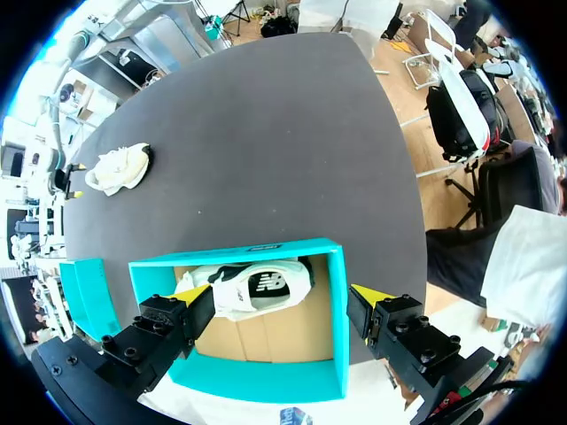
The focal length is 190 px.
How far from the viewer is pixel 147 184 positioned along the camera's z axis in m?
0.421

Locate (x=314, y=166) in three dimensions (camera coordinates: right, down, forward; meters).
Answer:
(0.066, -0.102, 0.368)

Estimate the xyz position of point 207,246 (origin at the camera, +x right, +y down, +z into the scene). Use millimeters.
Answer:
(-163, 65, 388)

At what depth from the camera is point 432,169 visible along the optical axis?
100.5 cm

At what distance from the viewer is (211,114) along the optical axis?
406 mm

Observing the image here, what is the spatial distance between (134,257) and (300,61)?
29.04 inches

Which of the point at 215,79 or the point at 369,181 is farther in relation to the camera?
the point at 215,79

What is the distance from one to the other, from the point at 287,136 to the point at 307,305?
0.356 m

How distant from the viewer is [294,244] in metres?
0.295

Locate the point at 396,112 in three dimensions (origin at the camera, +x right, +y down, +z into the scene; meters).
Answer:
(0.877, -0.796, 1.070)

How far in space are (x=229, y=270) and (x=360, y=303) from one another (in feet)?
0.859

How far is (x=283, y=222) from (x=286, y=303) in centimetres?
16.3

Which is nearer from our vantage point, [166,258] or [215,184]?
[166,258]

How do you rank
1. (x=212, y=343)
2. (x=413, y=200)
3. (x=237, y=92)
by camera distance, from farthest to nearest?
1. (x=237, y=92)
2. (x=212, y=343)
3. (x=413, y=200)

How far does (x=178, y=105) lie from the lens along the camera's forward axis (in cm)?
42.5

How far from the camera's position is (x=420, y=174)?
980mm

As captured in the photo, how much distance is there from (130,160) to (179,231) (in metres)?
0.239

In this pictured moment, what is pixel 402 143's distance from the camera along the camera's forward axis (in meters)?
0.346

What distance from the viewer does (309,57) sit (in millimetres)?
384

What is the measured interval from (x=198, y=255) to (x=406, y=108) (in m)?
1.656

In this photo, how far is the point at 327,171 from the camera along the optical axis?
0.365m

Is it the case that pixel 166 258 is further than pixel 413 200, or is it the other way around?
pixel 413 200

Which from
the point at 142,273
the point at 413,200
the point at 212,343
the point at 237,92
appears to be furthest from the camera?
the point at 237,92
